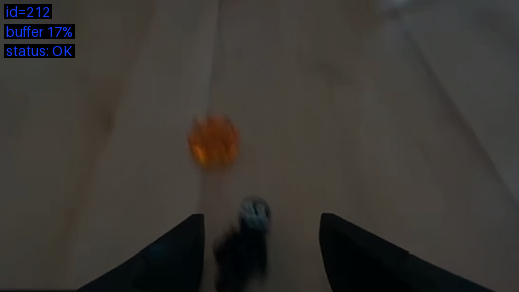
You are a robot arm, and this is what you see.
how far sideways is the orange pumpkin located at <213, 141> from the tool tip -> 18 millimetres left
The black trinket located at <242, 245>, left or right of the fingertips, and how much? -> 6 millimetres left
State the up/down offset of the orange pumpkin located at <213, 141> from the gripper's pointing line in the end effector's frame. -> 19 millimetres up
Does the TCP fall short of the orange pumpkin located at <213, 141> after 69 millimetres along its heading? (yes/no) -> No
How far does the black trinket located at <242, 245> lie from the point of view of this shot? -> 114 millimetres
